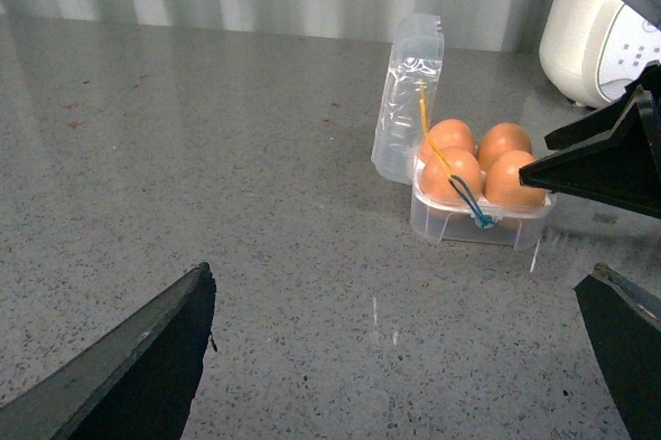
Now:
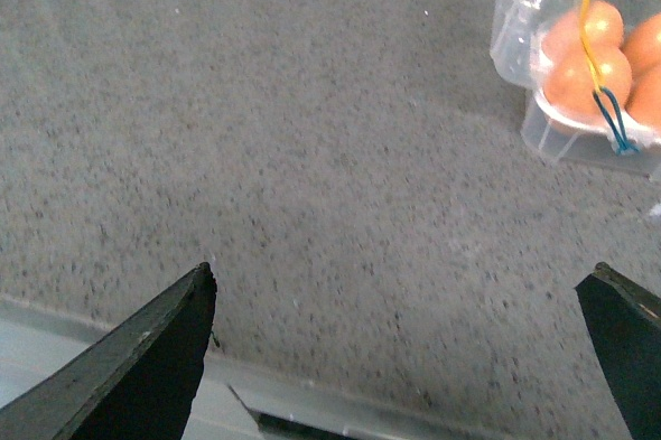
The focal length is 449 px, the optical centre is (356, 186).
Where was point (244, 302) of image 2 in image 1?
hidden
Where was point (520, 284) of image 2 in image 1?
[412, 340]
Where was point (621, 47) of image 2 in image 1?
[473, 150]
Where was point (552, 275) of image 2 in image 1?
[439, 330]
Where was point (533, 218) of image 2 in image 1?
[422, 287]
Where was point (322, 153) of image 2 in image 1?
[240, 252]
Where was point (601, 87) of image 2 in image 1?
[452, 175]
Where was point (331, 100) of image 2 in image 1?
[249, 209]
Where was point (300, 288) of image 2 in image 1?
[218, 364]
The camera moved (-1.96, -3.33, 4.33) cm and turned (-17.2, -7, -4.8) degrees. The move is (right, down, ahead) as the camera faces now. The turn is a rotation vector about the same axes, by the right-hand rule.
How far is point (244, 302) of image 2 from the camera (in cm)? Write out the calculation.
Same point in image 1: hidden, so can't triangulate
Depth ≈ 20.0 cm
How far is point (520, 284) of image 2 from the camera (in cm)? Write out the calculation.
Same point in image 1: (412, 340)
Lens distortion: small
Corrected for the turn = (412, 340) rotated by (17.2, 7, 4.8) degrees = (457, 207)
Disparity in y = 207 - 284 = -77 px
Pixels from centre = 207 - 186 = 21 px
Depth = (focal length × move down - pixels from centre × move ahead) / disparity = (449 × (-3.33) - 21 × 4.33) / (-77) = (-1495.17 - 90.93) / (-77) = -1586.1 / (-77) = 20.6 cm
